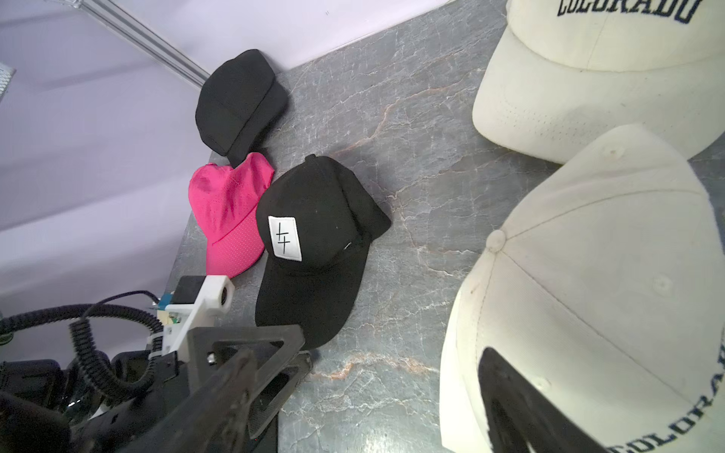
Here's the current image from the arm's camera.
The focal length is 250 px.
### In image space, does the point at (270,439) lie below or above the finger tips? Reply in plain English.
The point at (270,439) appears below the finger tips in the photo.

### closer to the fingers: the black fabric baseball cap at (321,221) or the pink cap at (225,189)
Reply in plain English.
Looking at the black fabric baseball cap at (321,221) and the pink cap at (225,189), the one closer to the robot's fingers is the black fabric baseball cap.

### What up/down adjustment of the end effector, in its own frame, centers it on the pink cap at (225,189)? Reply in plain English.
In the gripper frame, the vertical correction needed to align with the pink cap at (225,189) is 0.050 m down.

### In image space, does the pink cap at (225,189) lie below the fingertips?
No.

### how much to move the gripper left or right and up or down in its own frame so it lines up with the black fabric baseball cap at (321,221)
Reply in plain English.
Aligning the claw with the black fabric baseball cap at (321,221) in the tool frame takes 0.049 m to the left and 0.035 m down.

